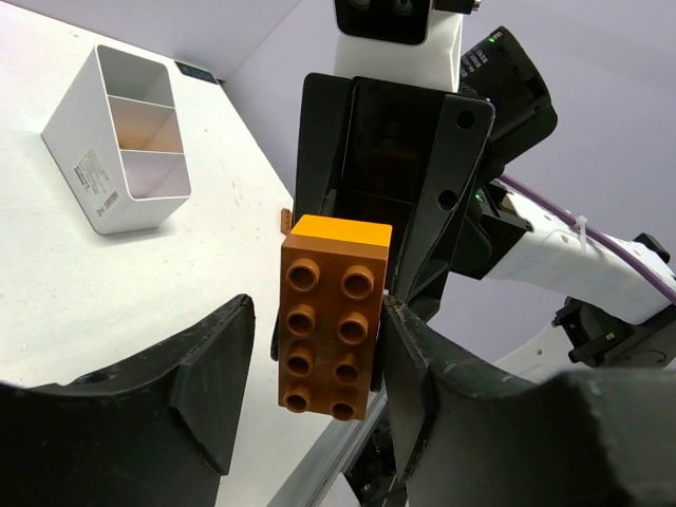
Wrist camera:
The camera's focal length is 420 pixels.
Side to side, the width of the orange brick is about 3.1 cm.
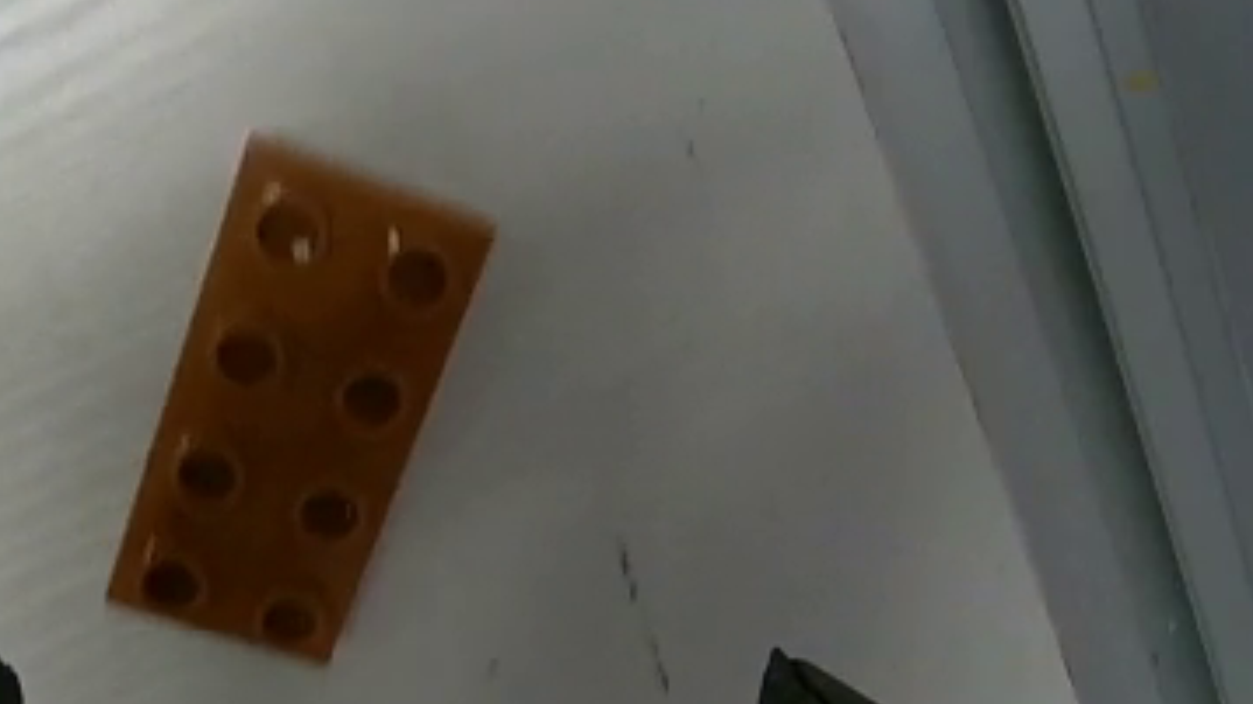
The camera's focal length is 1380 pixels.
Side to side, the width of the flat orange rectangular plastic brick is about 3.2 cm.
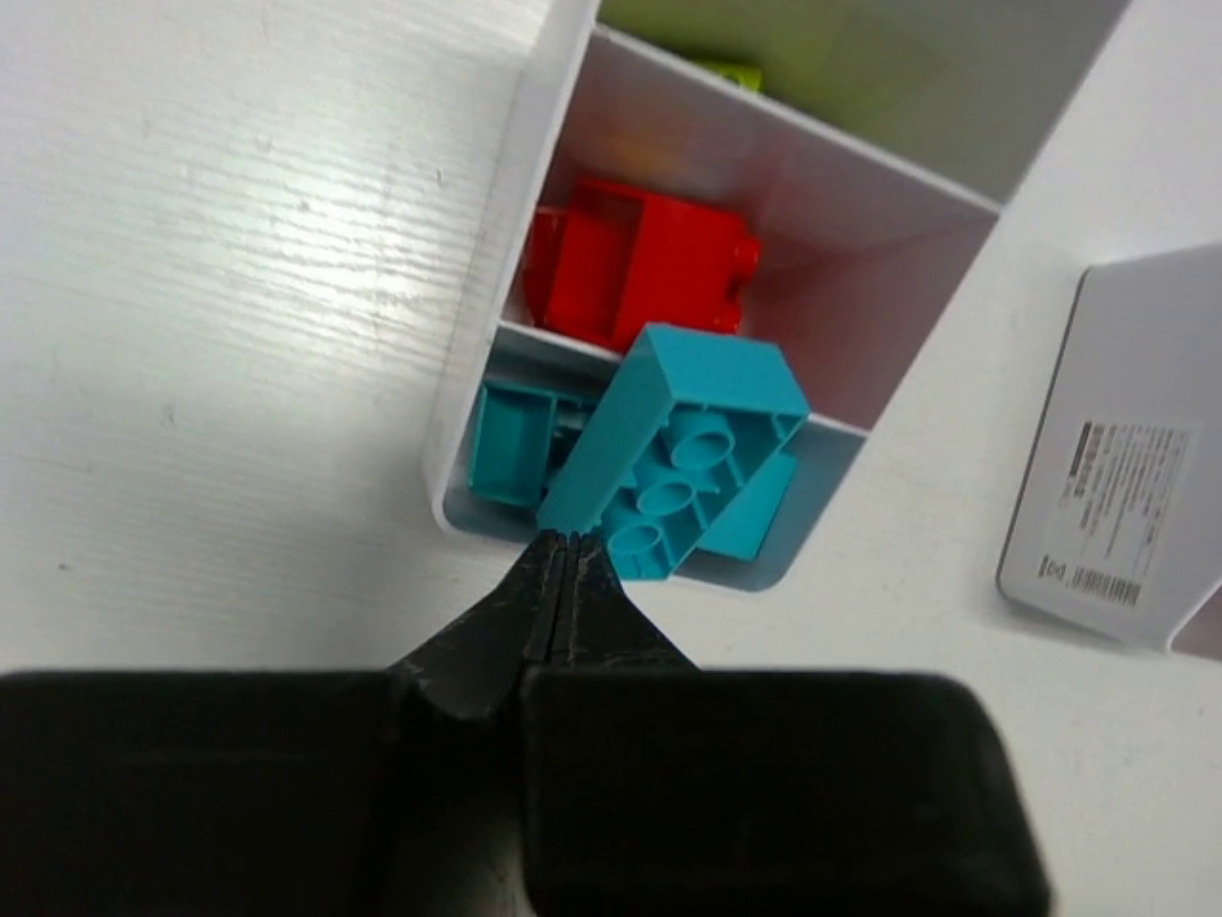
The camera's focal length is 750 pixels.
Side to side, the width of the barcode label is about 4.1 cm.
